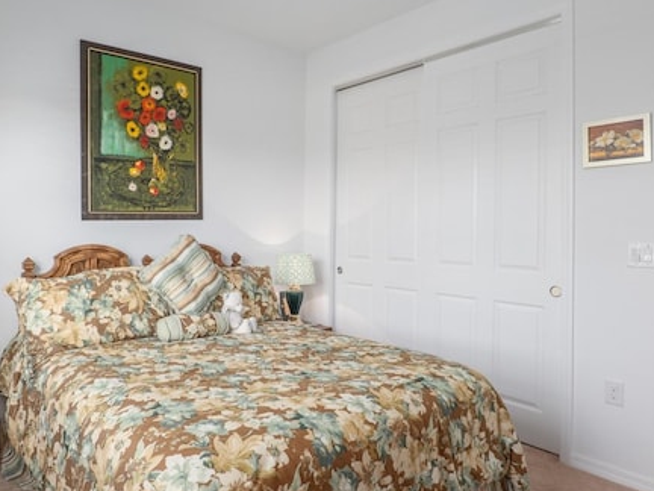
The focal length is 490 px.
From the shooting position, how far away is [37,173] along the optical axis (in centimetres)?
272

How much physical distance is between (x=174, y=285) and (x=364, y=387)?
1442 mm

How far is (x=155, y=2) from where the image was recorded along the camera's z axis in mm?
3184

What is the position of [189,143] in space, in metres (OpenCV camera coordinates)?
(-1.00, -0.74, 3.43)

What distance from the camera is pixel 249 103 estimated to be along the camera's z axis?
387 centimetres

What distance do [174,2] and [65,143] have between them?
1.24 metres

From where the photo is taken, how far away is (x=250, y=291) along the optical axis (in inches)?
124

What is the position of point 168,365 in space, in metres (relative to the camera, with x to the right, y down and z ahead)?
(-0.68, 0.51, 2.02)

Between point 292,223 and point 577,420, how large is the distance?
245 centimetres

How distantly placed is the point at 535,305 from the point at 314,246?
6.06ft

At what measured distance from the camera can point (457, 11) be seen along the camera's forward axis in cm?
327

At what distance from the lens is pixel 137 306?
256 centimetres

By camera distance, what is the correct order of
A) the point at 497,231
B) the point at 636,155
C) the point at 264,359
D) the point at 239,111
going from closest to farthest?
the point at 264,359 < the point at 636,155 < the point at 497,231 < the point at 239,111

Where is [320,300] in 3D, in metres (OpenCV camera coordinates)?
(-0.07, 0.48, 4.27)

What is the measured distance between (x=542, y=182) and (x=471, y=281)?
748mm

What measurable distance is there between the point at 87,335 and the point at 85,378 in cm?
58

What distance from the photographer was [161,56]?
328 cm

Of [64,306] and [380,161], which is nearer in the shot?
[64,306]

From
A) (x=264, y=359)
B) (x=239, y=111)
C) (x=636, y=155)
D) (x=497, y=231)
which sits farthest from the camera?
(x=239, y=111)

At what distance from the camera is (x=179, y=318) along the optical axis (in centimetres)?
260

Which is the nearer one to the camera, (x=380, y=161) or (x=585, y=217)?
(x=585, y=217)

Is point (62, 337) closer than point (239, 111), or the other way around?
point (62, 337)

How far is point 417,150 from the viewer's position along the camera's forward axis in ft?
11.7
